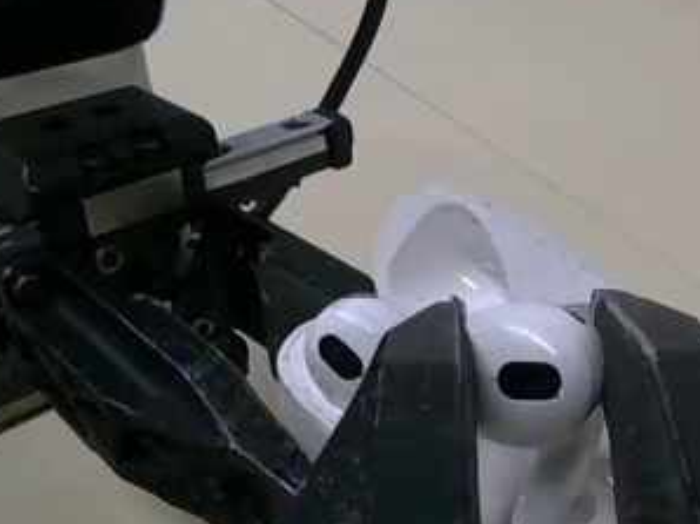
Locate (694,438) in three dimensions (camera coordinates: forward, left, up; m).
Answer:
(0.067, -0.026, -0.013)

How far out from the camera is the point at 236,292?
188 mm

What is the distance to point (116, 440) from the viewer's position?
13.2cm

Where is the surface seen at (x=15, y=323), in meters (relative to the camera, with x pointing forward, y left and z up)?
(0.159, 0.055, -0.010)

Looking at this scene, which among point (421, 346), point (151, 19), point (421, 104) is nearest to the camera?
point (421, 346)

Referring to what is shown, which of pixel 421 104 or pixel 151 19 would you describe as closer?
pixel 151 19

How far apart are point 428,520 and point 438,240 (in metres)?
0.055

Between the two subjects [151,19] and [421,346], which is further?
[151,19]

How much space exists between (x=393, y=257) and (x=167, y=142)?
67 millimetres

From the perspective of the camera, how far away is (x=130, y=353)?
0.455 ft

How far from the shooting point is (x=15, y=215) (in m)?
0.162

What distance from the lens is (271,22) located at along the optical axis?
0.549 metres

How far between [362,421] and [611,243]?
1.034 feet

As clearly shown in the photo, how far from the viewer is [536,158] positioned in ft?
1.380

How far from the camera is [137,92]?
18.2 cm

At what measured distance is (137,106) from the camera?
0.177 meters

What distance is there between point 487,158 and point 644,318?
0.345m

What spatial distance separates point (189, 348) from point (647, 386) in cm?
7.6

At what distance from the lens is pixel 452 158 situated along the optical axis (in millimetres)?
428

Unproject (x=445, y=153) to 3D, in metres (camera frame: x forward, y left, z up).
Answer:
(0.430, -0.045, 0.051)

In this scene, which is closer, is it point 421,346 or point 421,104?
point 421,346

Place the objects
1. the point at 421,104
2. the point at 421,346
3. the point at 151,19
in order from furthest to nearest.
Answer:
the point at 421,104, the point at 151,19, the point at 421,346

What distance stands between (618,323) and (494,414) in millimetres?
17
